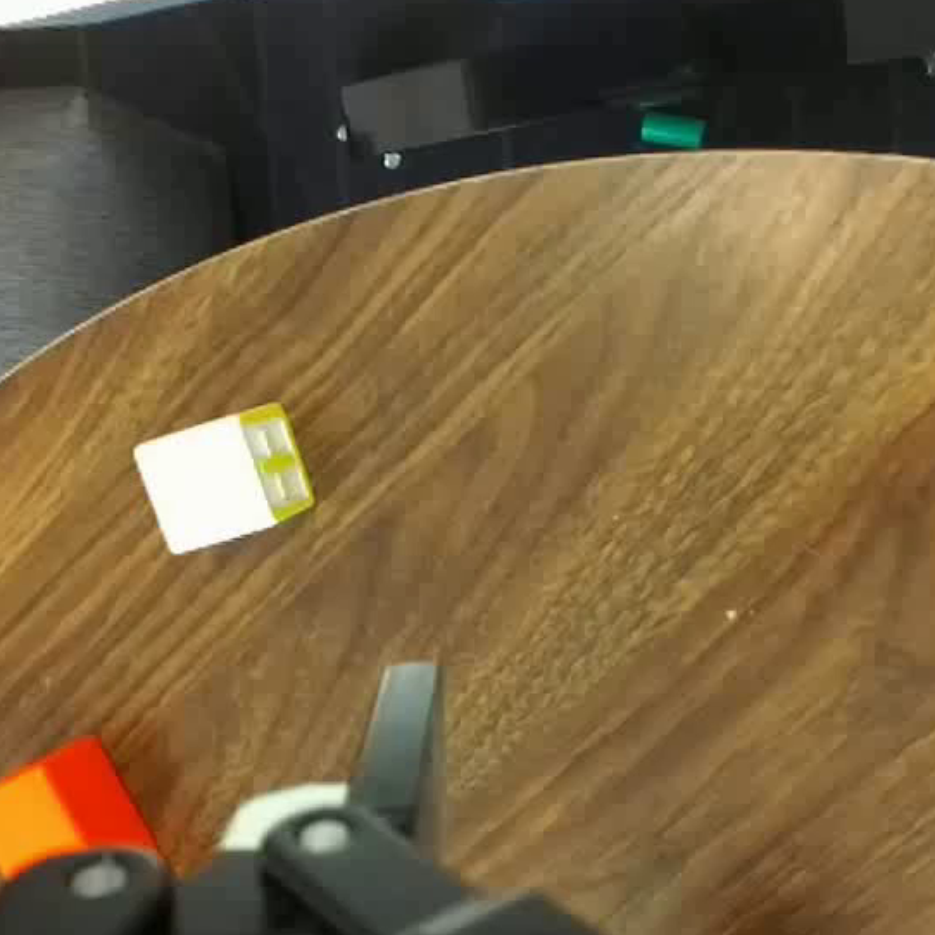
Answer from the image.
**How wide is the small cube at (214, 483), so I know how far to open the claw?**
Approximately 0.040 meters.

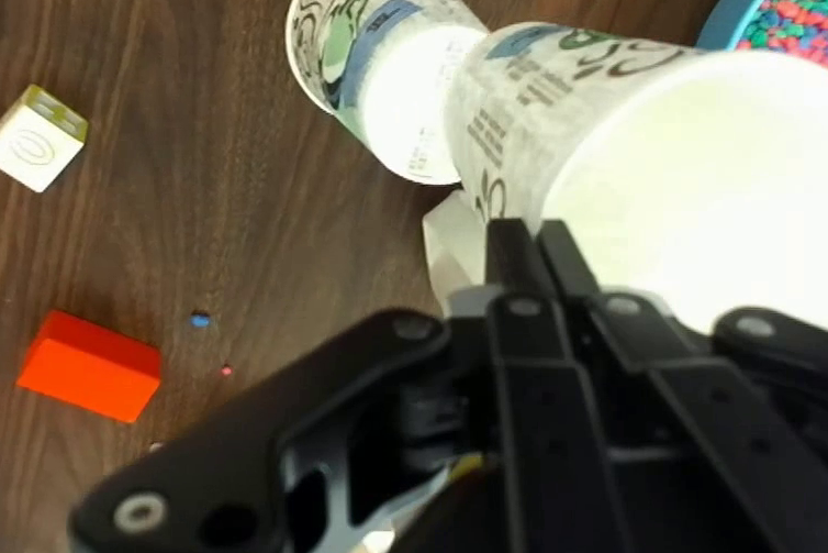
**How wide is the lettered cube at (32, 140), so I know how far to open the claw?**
Approximately 0.033 meters.

